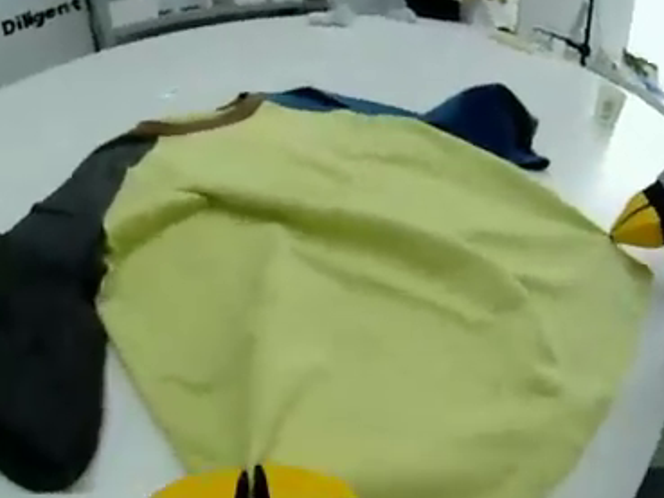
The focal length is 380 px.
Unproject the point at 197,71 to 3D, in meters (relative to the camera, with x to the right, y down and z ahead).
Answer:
(-0.192, -0.281, 0.518)

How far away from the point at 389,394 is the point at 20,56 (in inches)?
105.77

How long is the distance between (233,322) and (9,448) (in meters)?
0.122

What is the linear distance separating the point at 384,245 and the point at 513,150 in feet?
0.760

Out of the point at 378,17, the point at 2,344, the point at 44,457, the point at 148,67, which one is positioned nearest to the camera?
the point at 44,457

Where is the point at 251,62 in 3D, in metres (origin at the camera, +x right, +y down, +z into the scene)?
(-0.115, -0.305, 0.556)

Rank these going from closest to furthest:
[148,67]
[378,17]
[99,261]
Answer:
[99,261]
[148,67]
[378,17]

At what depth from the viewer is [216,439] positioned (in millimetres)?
128

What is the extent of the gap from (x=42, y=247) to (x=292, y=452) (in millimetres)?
201

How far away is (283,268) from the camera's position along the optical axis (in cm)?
19.0

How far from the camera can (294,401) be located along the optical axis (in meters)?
0.134

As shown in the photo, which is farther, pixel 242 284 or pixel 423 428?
pixel 242 284

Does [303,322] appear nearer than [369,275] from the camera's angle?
Yes

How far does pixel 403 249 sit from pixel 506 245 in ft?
0.277

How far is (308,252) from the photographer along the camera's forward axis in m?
0.205

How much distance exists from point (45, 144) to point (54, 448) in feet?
1.206

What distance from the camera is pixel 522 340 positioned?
6.82 inches

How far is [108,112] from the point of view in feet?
1.297

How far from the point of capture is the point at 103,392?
0.451 ft

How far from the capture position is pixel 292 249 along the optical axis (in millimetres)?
205

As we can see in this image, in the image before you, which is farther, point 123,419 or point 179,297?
point 179,297

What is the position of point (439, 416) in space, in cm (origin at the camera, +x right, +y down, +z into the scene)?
(4.6, 6.4, 13.8)

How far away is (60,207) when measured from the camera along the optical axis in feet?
0.755
